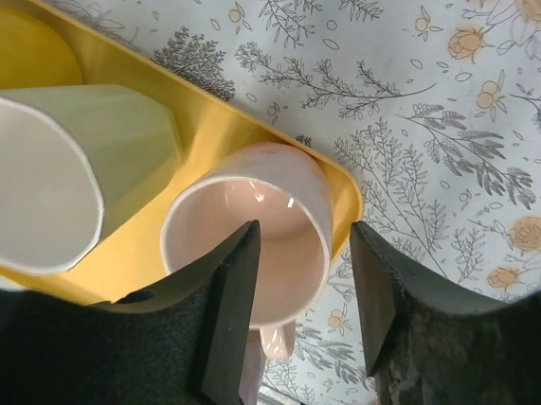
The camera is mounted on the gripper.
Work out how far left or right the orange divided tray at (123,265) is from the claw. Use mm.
Left: 149 millimetres.

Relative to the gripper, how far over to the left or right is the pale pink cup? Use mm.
Left: 17 millimetres.

